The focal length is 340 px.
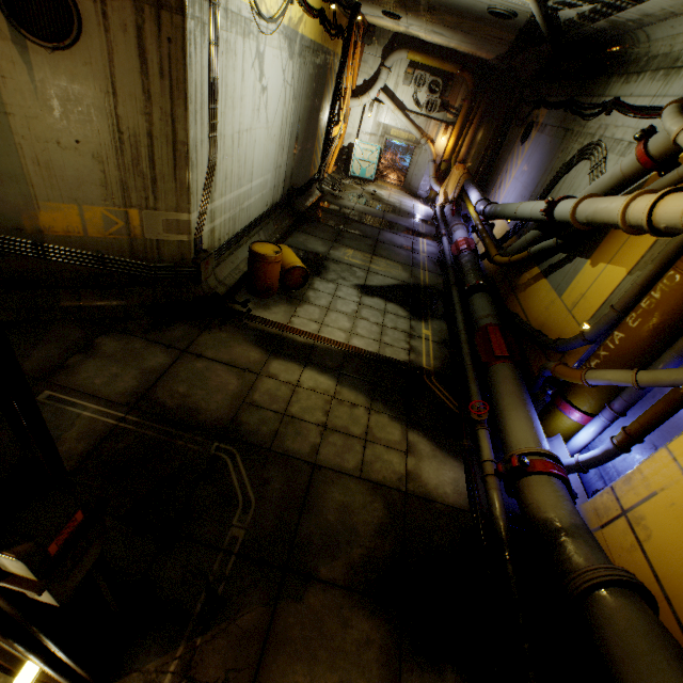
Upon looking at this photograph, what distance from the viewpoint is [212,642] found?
139 inches

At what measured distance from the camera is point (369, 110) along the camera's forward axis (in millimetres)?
19719

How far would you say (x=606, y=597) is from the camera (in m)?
3.64

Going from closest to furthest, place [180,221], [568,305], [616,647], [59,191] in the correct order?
1. [616,647]
2. [59,191]
3. [180,221]
4. [568,305]

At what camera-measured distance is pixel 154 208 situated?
625 cm

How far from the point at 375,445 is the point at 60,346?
5760 mm

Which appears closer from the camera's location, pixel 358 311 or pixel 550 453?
pixel 550 453

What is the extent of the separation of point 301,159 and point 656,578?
46.8ft

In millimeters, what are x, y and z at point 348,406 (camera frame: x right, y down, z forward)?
(132, 1231, 6512)

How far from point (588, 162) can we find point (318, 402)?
9117 mm

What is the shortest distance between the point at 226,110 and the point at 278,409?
5.87 metres

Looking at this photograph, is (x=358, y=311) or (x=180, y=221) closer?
(x=180, y=221)

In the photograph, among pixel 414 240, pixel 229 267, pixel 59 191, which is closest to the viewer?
pixel 59 191

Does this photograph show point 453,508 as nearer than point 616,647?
No

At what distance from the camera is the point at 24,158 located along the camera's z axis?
16.8ft

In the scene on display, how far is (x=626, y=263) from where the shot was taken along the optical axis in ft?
21.0

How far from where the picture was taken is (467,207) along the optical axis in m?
15.0

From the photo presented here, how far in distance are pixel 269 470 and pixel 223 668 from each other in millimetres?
2182

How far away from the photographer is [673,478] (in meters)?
4.45

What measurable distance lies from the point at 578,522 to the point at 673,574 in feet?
3.32

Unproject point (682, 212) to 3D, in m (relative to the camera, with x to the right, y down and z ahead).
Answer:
(4.10, -1.55, 4.11)

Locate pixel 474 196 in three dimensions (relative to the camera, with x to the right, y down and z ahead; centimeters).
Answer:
(543, -591, 1396)

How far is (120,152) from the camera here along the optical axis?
5.53 metres
